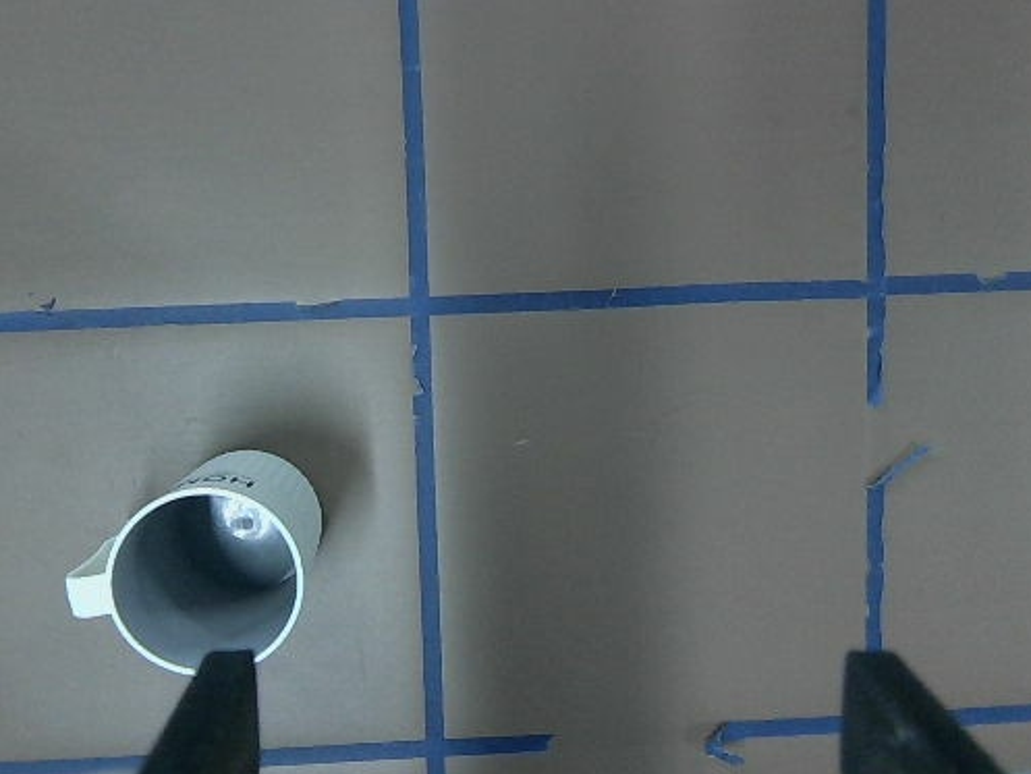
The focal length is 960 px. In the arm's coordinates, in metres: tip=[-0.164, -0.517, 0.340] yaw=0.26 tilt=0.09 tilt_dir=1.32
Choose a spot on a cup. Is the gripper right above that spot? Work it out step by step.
Cup: pixel (202, 573)
Where the gripper would land: (468, 418)
Gap right in the picture ≈ -0.140 m
Gap up in the picture ≈ -0.079 m
Picture right, in the arm's axes = (cos(yaw), sin(yaw)) = (cos(0.26), sin(0.26)) = (0.966, 0.257)
Picture up, in the arm's axes = (-sin(yaw), cos(yaw)) = (-0.257, 0.966)
Move = gap right × picture right + gap up × picture up = -0.140 × (0.966, 0.257) + (-0.079) × (-0.257, 0.966) = (-0.115, -0.112) m
New position = tip + move = (-0.164, -0.517) + (-0.115, -0.112) = (-0.279, -0.629) m
Length of the move = √((-0.115)² + (-0.112)²) = 0.161 m
Lined up (within 0.02 m)? 0.161 ≥ 0.02, so no
